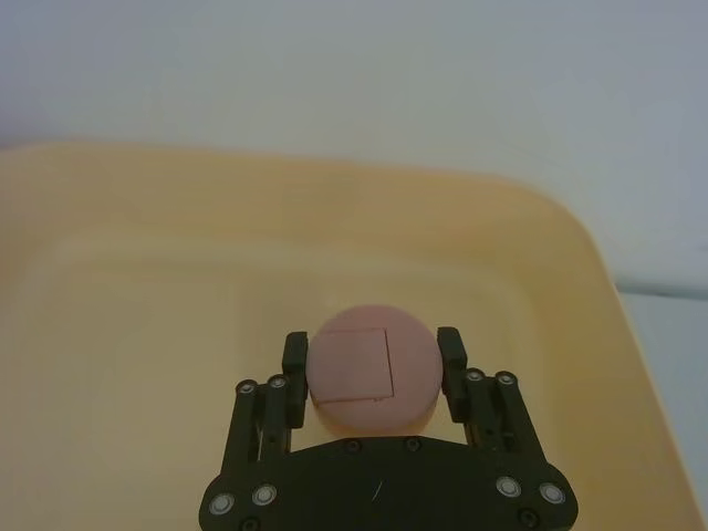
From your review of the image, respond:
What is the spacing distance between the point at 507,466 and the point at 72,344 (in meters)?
0.254

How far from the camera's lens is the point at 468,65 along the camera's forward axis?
215 millimetres

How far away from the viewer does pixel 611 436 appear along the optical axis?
20.5 cm

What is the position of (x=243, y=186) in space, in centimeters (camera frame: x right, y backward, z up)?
(-7.1, -27.5, 5.0)

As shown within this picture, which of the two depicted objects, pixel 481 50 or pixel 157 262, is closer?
pixel 481 50

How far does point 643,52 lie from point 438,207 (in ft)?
0.413

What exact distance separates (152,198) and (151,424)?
140 millimetres

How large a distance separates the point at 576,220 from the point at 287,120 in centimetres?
18.0

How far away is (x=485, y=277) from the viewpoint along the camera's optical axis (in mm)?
297

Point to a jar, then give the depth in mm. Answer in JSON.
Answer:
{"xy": [360, 387], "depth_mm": 152}

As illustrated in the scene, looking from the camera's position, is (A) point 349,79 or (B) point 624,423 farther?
(A) point 349,79

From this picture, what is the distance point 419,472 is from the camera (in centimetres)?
10.6

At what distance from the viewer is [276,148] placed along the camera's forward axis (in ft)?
0.874

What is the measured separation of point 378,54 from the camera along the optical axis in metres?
0.217

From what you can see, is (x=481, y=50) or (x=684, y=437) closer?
(x=481, y=50)

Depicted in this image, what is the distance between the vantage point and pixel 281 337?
0.861 feet

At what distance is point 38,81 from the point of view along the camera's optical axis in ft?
0.821

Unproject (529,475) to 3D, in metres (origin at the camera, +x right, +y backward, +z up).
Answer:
(0.042, -0.105, -0.051)
